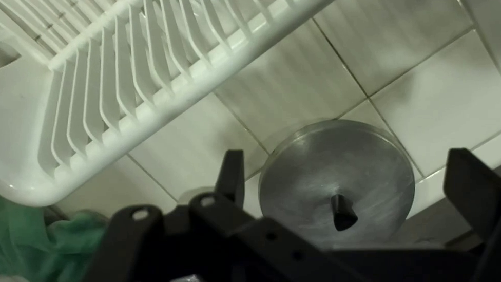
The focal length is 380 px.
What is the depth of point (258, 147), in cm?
37.3
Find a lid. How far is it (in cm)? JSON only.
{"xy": [304, 181], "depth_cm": 35.8}
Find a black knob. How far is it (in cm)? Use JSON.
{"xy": [344, 217], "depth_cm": 33.3}
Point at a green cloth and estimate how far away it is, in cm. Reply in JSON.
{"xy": [22, 232], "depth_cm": 37.3}
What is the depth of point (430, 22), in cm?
32.5
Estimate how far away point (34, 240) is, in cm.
37.3
